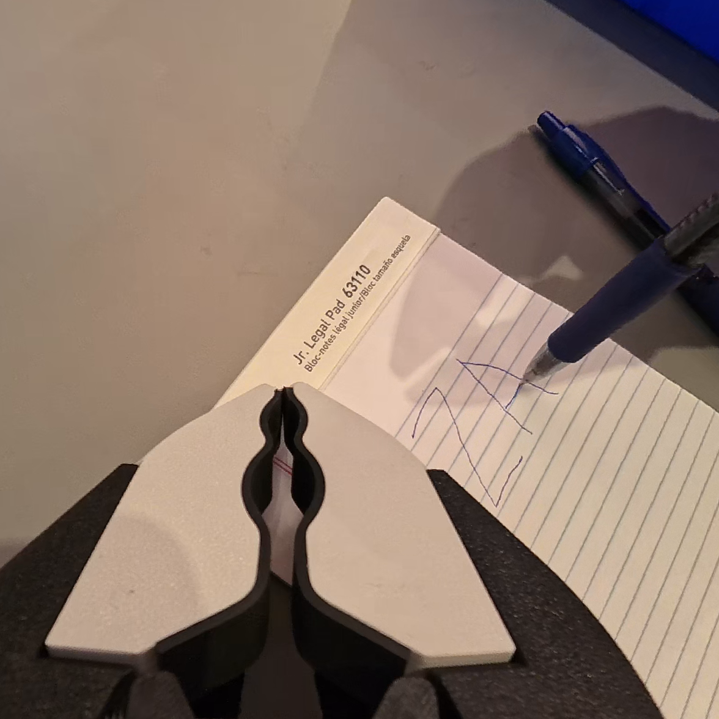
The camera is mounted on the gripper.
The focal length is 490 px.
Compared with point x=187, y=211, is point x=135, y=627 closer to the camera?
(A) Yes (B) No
A
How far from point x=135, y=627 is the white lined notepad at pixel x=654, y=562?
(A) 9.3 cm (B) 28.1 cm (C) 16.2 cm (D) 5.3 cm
C
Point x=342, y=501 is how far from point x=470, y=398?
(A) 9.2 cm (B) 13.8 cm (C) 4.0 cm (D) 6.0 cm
A
